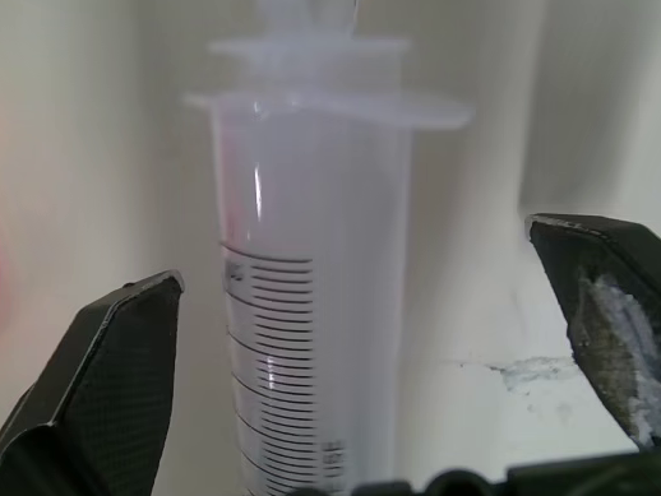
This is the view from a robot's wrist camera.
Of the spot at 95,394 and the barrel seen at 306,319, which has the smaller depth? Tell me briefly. Looks like the spot at 95,394.
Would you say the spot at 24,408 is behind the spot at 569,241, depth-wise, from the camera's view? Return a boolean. false
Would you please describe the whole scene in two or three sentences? A translucent plastic syringe with black graduation marks is seen up close against a pale, whitish background. Two dark gripper fingers are visible on either side of it, and the right one has a worn, greyish patch. The image is a little blurry, and there is a scuffed grey mark on the pale surface at the right.
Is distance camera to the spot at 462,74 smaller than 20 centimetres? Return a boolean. true
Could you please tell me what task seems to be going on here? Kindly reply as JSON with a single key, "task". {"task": "positioning the open gripper around a plastic syringe, apparently to grasp it"}
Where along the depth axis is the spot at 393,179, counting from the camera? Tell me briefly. Roughly 8.8 centimetres from the viewpoint.
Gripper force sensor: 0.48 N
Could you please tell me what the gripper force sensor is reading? The gripper force sensor is reading 0.48 N.
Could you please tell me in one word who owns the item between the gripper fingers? Unknown
